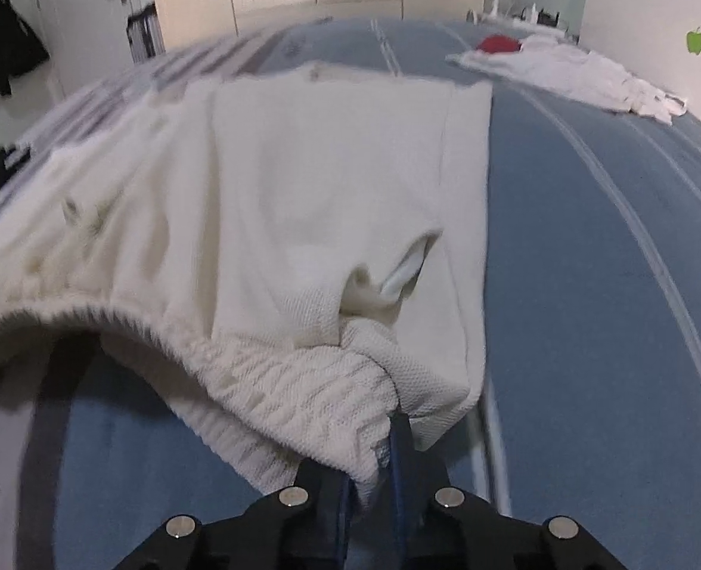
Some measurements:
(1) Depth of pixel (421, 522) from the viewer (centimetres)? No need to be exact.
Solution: 7 cm
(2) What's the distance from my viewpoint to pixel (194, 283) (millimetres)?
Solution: 191 mm
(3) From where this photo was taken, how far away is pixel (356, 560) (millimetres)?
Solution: 124 mm
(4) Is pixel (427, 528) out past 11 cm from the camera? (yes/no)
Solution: no
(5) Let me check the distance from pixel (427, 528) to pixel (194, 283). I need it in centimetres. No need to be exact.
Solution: 17 cm
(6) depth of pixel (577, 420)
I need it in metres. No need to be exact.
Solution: 0.15 m
